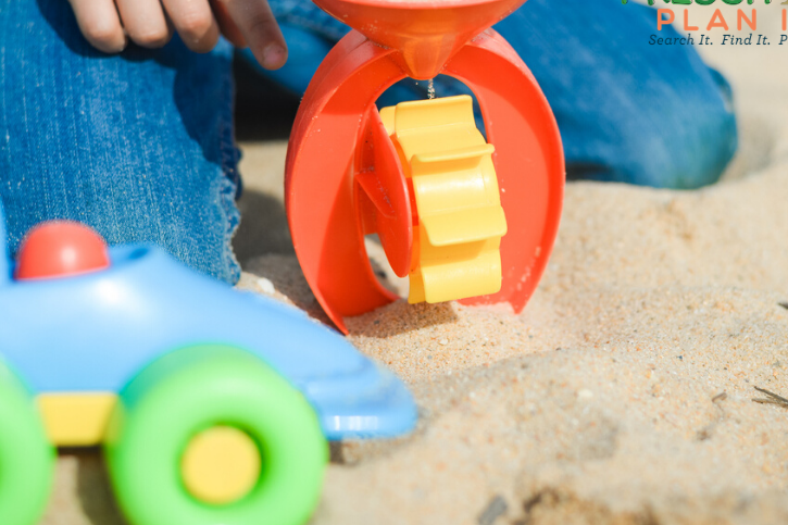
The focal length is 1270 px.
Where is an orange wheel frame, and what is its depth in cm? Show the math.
Location: (352, 151)
Opposite edges: (287, 201), (559, 136)
Apparent size = √((559 − 287)² + (201 − 136)²) = 280 px
True size ≈ 12.7 cm
Distance from the camera = focal length × true size / apparent size = 1270 × 12.7 / 280 = 57.6 cm
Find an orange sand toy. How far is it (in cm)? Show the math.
Location: (422, 158)
Opposite edges: (418, 1), (428, 301)
Apparent size = √((428 − 418)² + (301 − 1)²) = 300 px
True size ≈ 13.3 cm
Distance from the camera = focal length × true size / apparent size = 1270 × 13.3 / 300 = 56.3 cm
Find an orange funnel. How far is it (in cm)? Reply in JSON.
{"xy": [420, 21], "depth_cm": 49.6}
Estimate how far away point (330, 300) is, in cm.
59.5
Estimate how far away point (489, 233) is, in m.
0.541
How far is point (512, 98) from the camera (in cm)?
57.7
